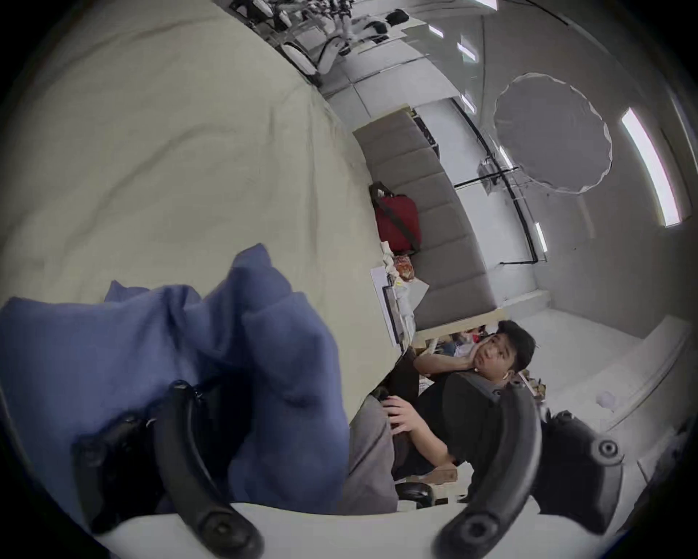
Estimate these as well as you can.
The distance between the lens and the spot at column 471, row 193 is 545 cm.
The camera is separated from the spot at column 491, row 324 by 70 cm.
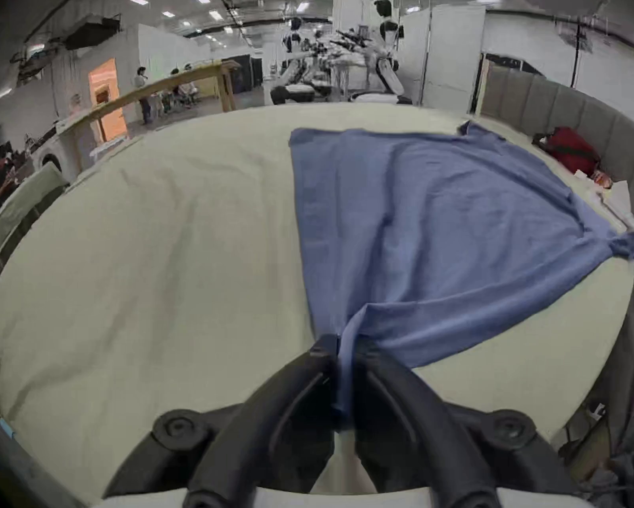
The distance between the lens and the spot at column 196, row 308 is 15 cm.
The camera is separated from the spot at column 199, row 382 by 11 cm.
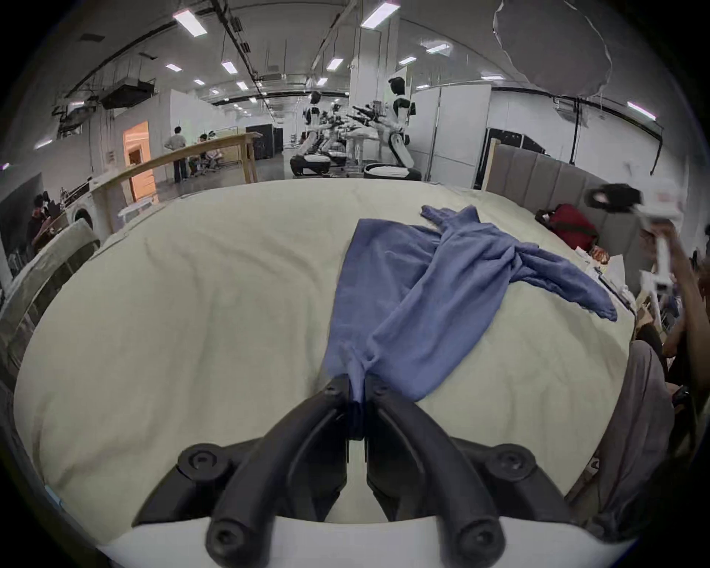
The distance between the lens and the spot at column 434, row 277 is 25 cm.
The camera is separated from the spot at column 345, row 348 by 18 cm.
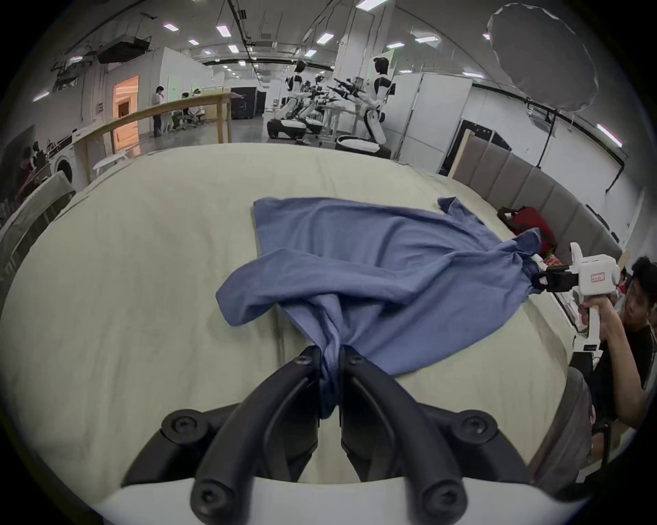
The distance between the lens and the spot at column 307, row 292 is 15 cm.
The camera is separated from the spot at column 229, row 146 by 65 cm.
